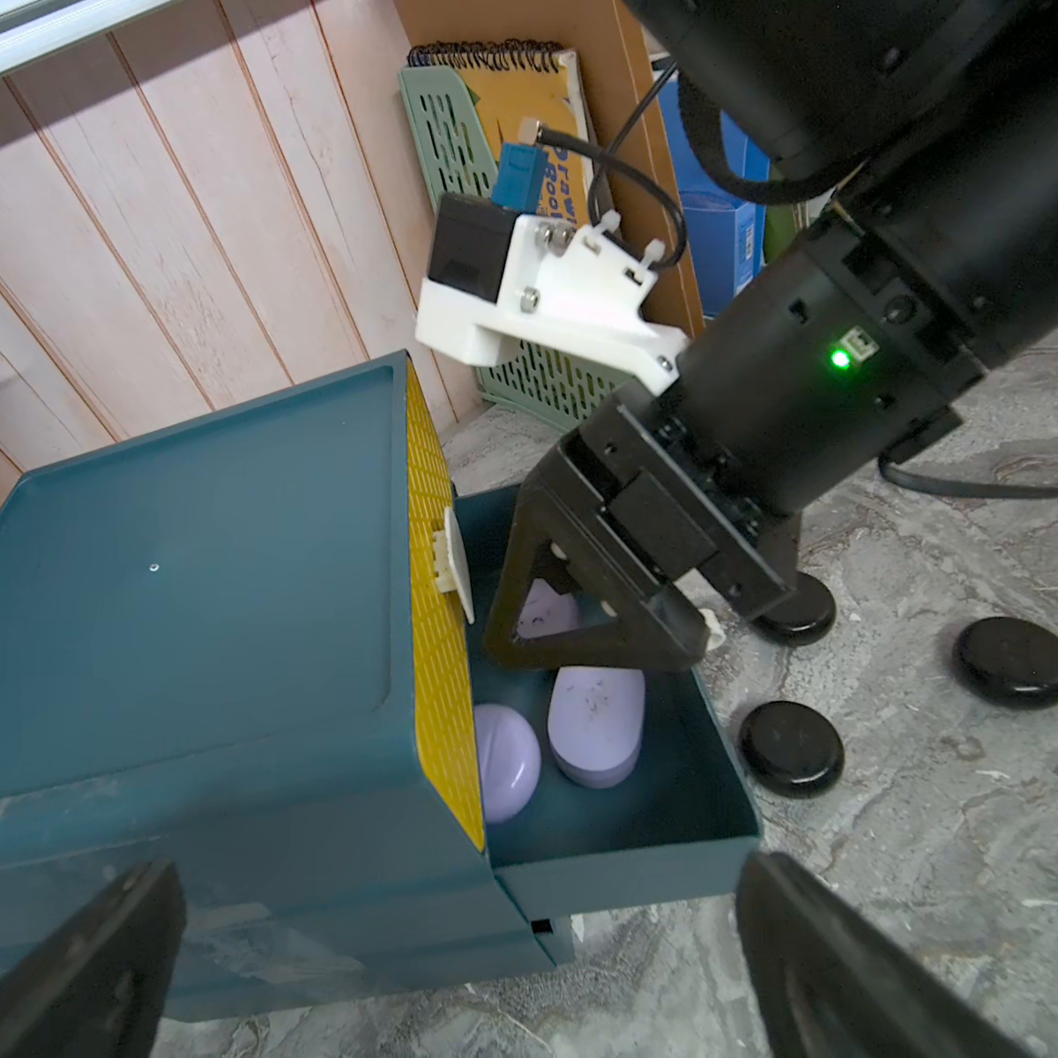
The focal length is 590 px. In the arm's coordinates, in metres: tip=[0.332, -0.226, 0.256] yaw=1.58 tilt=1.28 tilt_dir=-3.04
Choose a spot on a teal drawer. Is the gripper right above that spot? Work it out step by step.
Teal drawer: at (659, 850)
Going straight down, the gripper lands at: (492, 916)
Offset right in the picture ≈ 0.033 m
Offset up in the picture ≈ 0.039 m
Picture right, in the arm's axes = (cos(yaw), sin(yaw)) = (cos(1.58), sin(1.58)) = (-0.009, 1.000)
Picture up, in the arm's axes = (-sin(yaw), cos(yaw)) = (-1.000, -0.009)
Move = offset right × picture right + offset up × picture up = 0.033 × (-0.009, 1.000) + 0.039 × (-1.000, -0.009) = (-0.039, 0.033) m
New position = tip + move = (0.332, -0.226) + (-0.039, 0.033) = (0.293, -0.193) m
Length of the move = √((-0.039)² + 0.033²) = 0.051 m
Lined up (within 0.02 m)? 0.051 ≥ 0.02, so no
